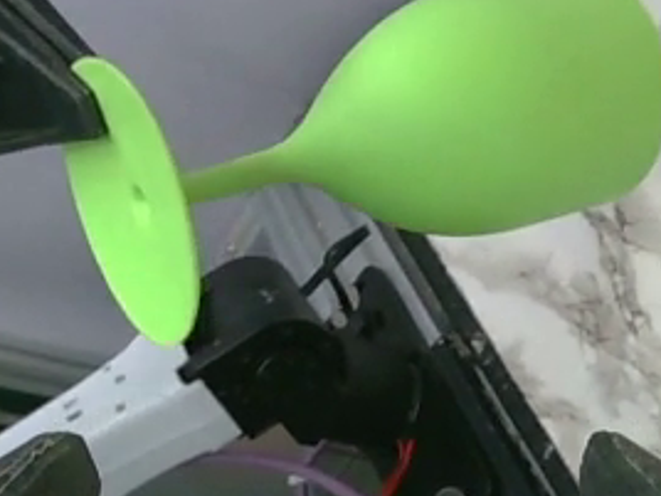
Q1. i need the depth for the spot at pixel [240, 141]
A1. 0.789 m.

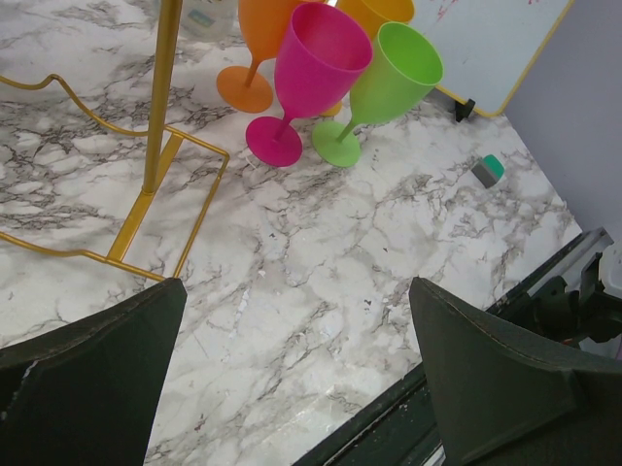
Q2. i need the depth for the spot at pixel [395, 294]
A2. 0.475 m.

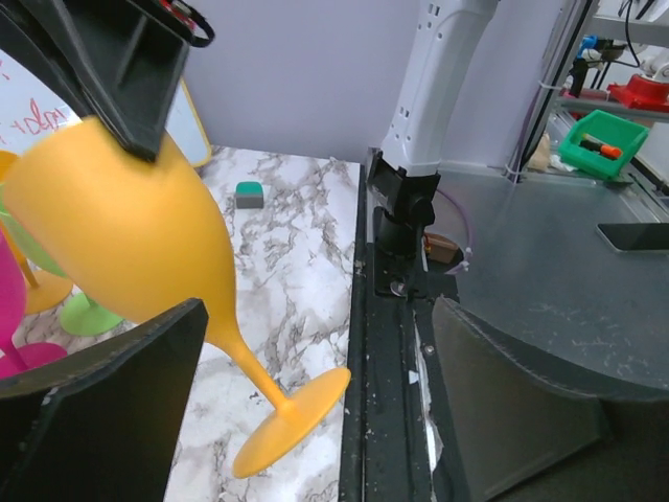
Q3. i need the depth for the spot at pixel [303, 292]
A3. 0.537 m.

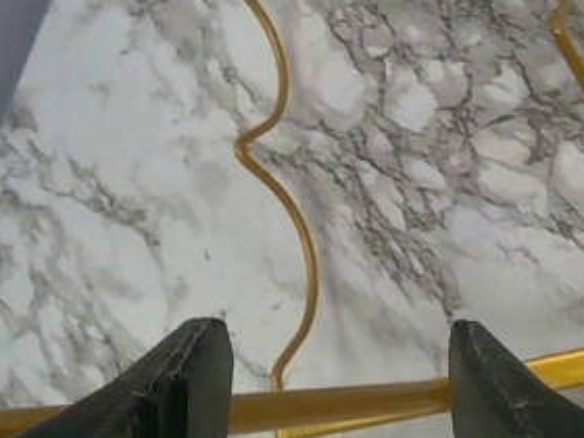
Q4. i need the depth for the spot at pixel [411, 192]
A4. 0.362 m.

